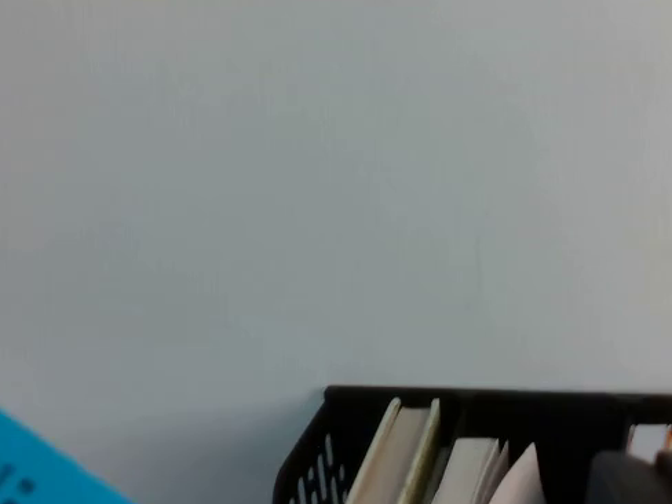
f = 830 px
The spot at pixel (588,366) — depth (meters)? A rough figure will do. 0.43 m
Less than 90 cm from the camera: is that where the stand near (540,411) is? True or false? true
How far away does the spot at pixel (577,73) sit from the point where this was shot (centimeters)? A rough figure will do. 38 cm
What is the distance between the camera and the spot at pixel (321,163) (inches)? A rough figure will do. 17 in
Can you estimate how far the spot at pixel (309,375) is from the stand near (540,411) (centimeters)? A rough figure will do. 13 cm
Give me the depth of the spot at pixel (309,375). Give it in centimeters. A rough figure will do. 49 cm
